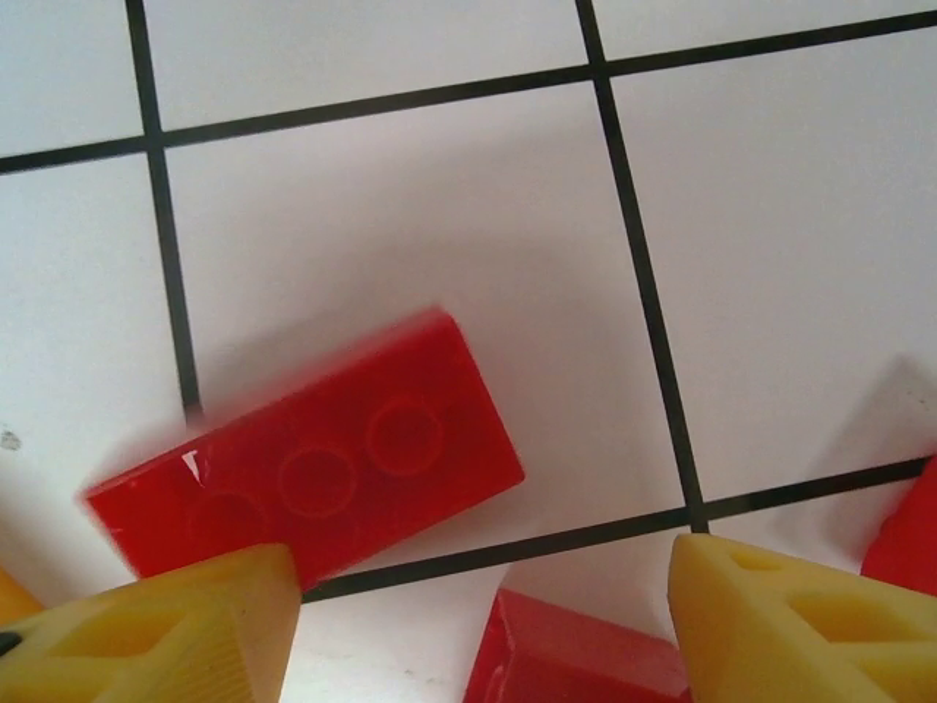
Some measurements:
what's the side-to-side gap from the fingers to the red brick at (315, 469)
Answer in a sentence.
Seen from the wrist camera, the red brick at (315, 469) is offset from the fingertips by 2.8 cm left.
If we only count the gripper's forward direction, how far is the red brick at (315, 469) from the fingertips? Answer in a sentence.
To be level with the red brick at (315, 469), the gripper must still advance 1.0 cm.
